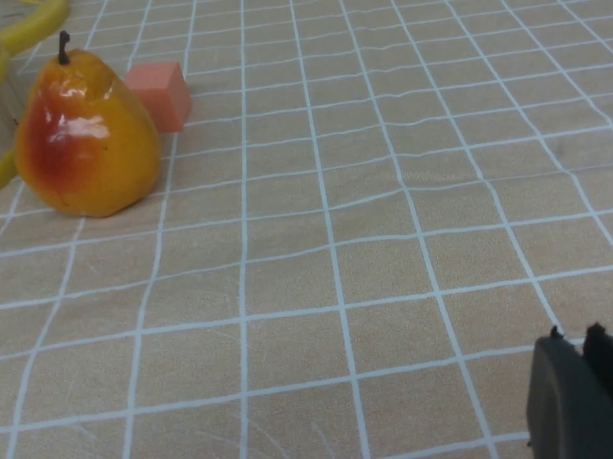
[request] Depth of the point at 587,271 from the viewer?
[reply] 0.257 m.
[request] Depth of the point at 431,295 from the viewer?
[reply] 0.264 m.
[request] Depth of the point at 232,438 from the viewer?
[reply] 0.230 m.
